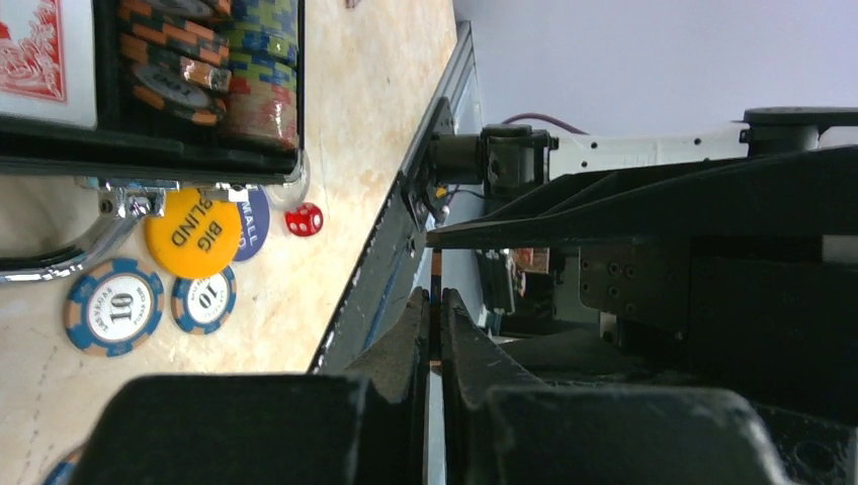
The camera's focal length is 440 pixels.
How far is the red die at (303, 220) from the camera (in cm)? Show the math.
Real span ≈ 2.4 cm
Endpoints: (288, 229), (320, 212)
Span in pixels = √((320 − 288)² + (229 − 212)²) = 36 px
Depth = focal length × real span ÷ span in pixels = 440 × 2.4 ÷ 36 = 29.3 cm
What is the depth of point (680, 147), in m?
0.45
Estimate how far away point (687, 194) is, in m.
0.13
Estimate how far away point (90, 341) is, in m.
0.17
